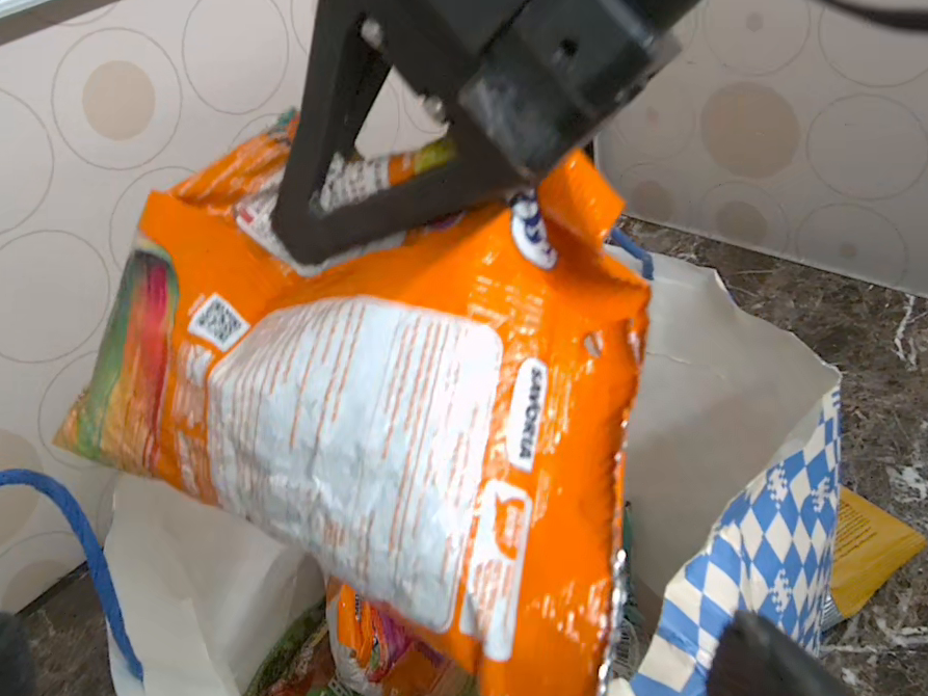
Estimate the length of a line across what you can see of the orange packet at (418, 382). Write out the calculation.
Actual size ≈ 12.8 cm
Edge pixels: (125, 270), (622, 461)
Size in the image = √((622 - 125)² + (461 - 270)²) = 532 px
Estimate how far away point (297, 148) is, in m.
0.174
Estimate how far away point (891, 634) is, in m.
0.418
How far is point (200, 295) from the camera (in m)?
0.173
